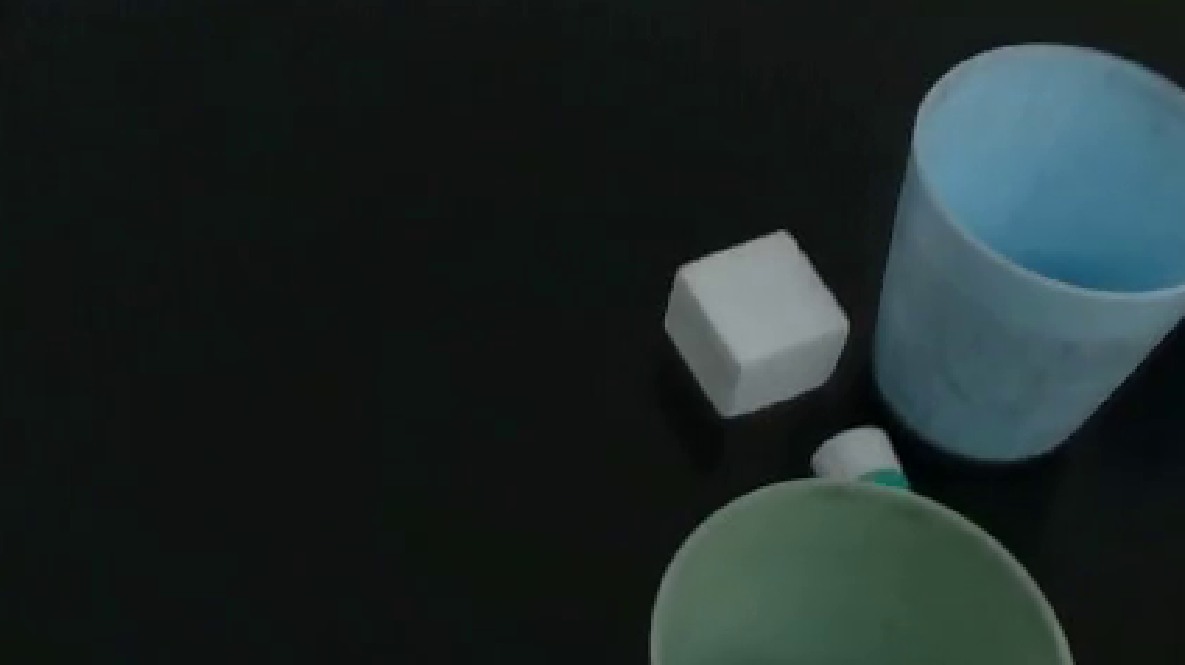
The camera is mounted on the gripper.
Tracing a straight line with your finger from the white cube seen at x=758, y=328 toward the light blue cup, do you move right or left? Answer in JSON.
=> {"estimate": "right"}
Suppose the white cube seen at x=758, y=328 exactly fills one box and the light blue cup exactly fills another. Which box holds the white cube seen at x=758, y=328, the smaller box or the bigger box? Answer in JSON.
=> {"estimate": "the smaller box"}
Suppose the robot's fingers can barely span the light blue cup. Would they span the white cube seen at x=758, y=328? Answer in JSON.
=> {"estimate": "yes"}
In a photo editor, should I drag the light blue cup right or left to bring it horizontally closer to the white cube seen at x=758, y=328? Answer in JSON.
=> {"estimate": "left"}
If the photo is rotated 90 degrees clockwise, which ends up farther left: the white cube seen at x=758, y=328 or the light blue cup? Answer in JSON.
=> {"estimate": "the white cube"}
